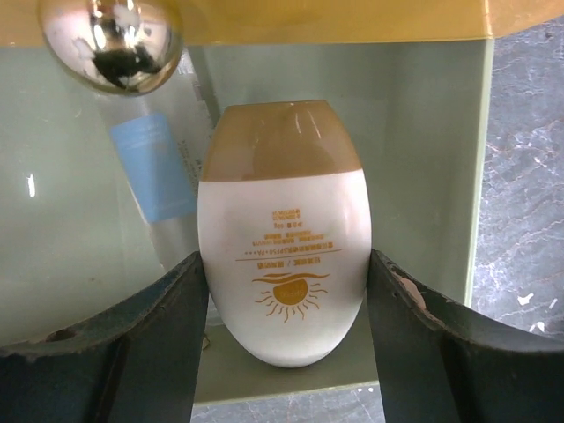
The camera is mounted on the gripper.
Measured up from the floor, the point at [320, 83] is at 0 millimeters.
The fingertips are 68 millimeters off the floor.
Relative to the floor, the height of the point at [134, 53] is 141 millimeters.
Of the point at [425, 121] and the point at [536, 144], the point at [536, 144] is lower.
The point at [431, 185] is 71 millimeters above the floor.
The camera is 210 millimeters above the floor.
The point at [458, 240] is 84 millimeters above the floor.
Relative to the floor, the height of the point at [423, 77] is 69 millimeters.
